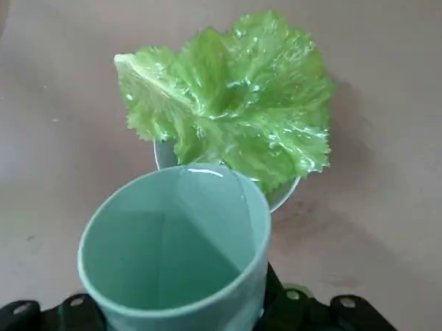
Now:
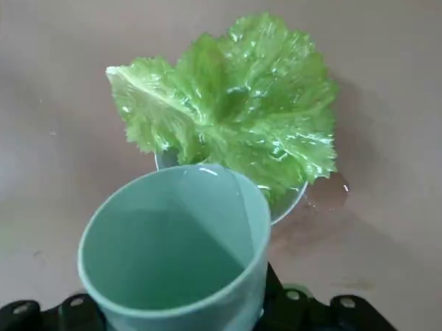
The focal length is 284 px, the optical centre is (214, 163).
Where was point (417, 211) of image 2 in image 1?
[404, 212]
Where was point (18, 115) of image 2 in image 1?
[20, 100]
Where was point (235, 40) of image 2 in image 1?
[239, 36]
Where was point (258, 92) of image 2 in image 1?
[257, 86]
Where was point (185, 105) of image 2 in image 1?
[185, 95]
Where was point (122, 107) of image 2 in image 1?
[126, 95]
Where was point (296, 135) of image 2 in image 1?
[292, 129]
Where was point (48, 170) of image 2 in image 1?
[47, 156]
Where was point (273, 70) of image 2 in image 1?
[273, 66]
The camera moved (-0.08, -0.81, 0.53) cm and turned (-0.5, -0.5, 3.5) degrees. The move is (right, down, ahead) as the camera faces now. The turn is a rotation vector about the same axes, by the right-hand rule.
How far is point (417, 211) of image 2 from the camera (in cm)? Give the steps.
In image 1: (404, 212)
Lens distortion: small
With the camera's turn undone = (404, 212) rotated by (0.5, 0.5, -3.5) degrees = (410, 198)
Disparity in y = 198 − 211 = -13 px
Pixels from centre = 198 − 163 = 35 px
Depth = (focal length × move down − pixels from centre × move ahead) ÷ disparity = (284 × (-0.81) − 35 × 0.53) ÷ (-13) = (-230.04 − 18.55) ÷ (-13) = -248.59 ÷ (-13) = 19.1 cm
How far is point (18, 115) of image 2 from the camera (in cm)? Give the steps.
In image 1: (20, 100)
Lens distortion: small
With the camera's turn undone = (20, 100) rotated by (0.5, 0.5, -3.5) degrees = (20, 110)
Disparity in y = 110 − 115 = -5 px, too small to triangulate
Depth by eye ≈ 36.7 cm
